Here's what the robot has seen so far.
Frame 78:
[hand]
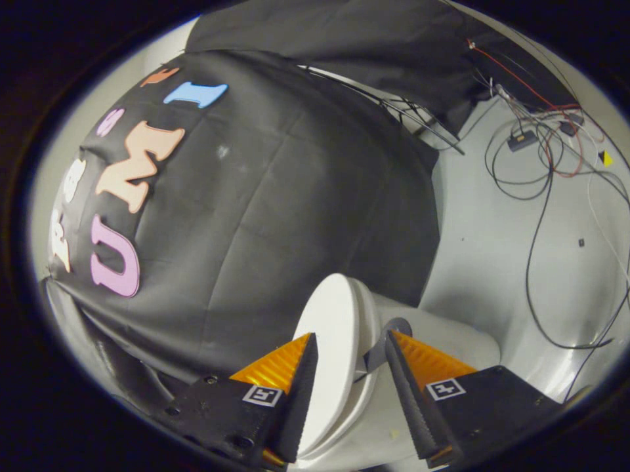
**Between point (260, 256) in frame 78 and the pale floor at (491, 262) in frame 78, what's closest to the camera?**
pale floor at (491, 262) in frame 78

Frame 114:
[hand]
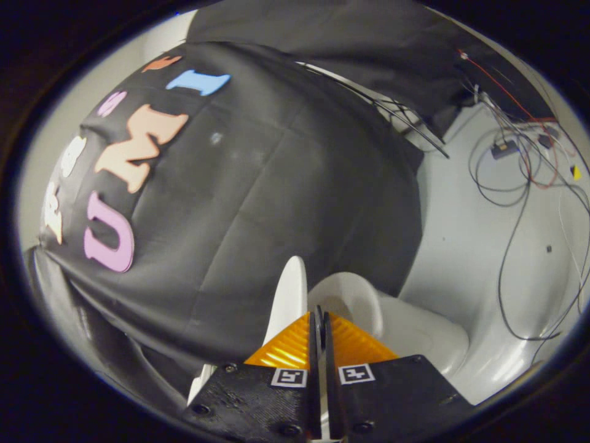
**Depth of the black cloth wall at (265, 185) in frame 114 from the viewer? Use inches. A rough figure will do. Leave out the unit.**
21

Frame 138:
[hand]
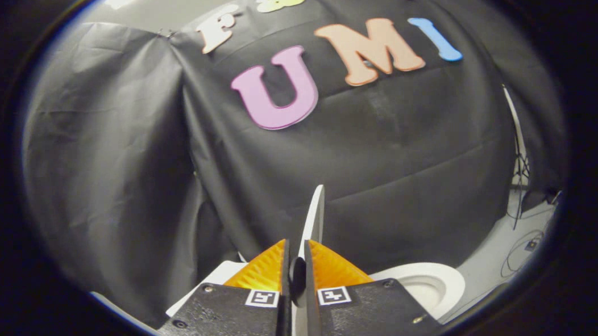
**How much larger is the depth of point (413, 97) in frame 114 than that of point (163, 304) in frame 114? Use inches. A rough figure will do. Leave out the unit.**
4

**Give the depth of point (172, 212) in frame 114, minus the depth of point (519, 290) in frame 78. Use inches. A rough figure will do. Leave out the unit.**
11

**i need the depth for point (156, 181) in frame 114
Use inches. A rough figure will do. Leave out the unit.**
20

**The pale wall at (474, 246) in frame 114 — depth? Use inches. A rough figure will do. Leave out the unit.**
14

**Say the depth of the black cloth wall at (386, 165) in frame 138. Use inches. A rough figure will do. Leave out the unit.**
19

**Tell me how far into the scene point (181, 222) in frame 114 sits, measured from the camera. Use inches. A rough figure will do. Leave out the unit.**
21

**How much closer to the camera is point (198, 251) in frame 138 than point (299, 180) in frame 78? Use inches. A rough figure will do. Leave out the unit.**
5

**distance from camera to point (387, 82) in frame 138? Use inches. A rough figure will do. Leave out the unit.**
18

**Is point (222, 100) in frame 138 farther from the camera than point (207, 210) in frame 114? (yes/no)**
Yes.

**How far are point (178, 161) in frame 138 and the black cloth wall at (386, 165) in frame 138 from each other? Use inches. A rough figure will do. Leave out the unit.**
27

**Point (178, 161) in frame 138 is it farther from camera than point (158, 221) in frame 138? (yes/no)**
Yes.

